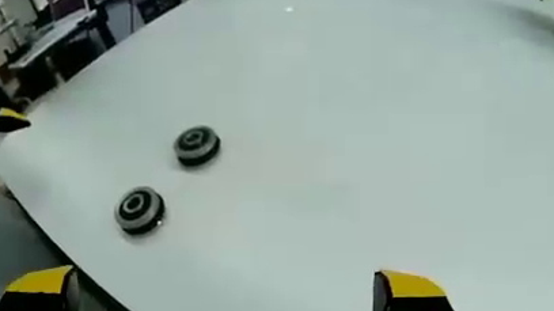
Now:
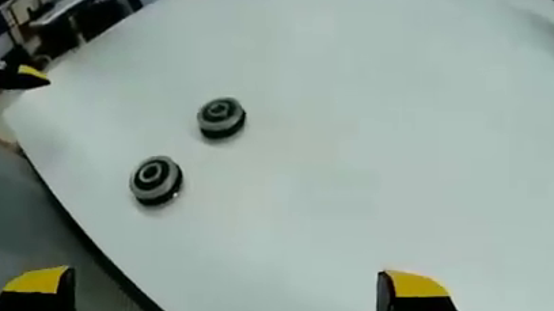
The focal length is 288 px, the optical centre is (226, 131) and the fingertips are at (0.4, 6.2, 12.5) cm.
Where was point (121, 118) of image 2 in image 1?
[101, 154]
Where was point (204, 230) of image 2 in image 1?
[188, 253]
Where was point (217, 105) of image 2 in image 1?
[192, 134]
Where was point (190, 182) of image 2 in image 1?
[171, 210]
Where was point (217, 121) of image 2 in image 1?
[193, 149]
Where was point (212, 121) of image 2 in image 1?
[188, 149]
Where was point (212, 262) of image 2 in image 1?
[199, 282]
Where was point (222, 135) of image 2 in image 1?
[198, 161]
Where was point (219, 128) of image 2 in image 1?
[195, 155]
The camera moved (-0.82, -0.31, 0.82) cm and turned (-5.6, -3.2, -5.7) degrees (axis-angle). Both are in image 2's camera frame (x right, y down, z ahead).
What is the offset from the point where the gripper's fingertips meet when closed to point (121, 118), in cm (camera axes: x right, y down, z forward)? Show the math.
Same point in image 1: (101, 154)
Lens distortion: small
Corrected for the turn = (101, 154) rotated by (5.6, 3.2, 5.7) degrees = (120, 114)
Shift in y = 114 - 118 = -4 px, too small to triangulate
Depth by eye ≈ 33.0 cm
Right of the camera ≈ -12.6 cm
Down from the camera ≈ -1.6 cm
From the fingertips = (right, down, depth) - fingertips = (-12.6, -1.6, 33.0) - (0.4, 6.2, 12.5) = (-13.0, -7.8, 20.5) cm
Between the fingers? no
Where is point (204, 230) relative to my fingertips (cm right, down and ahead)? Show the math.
Same point in image 1: (188, 253)
Lens distortion: too large to triangulate
Depth by eye ≈ 19.7 cm
Right of the camera ≈ -1.6 cm
Down from the camera ≈ 7.0 cm
From the fingertips = (right, down, depth) - fingertips = (-1.6, 7.0, 19.7) - (0.4, 6.2, 12.5) = (-2.0, 0.8, 7.2) cm
Between the fingers? no
